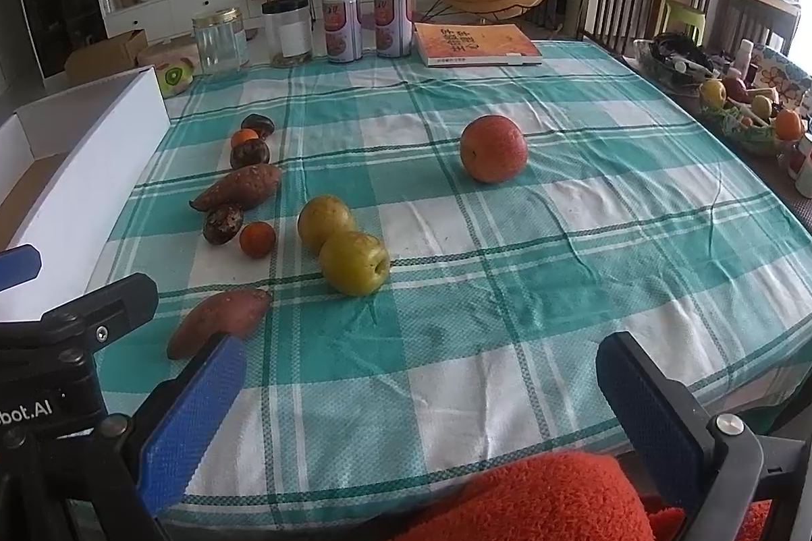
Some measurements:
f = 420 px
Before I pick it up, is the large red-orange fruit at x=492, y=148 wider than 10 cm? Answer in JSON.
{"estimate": false}
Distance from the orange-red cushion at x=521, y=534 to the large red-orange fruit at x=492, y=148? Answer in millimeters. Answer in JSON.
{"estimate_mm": 325}
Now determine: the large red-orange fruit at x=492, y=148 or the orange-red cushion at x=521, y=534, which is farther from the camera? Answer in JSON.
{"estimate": "large red-orange fruit"}
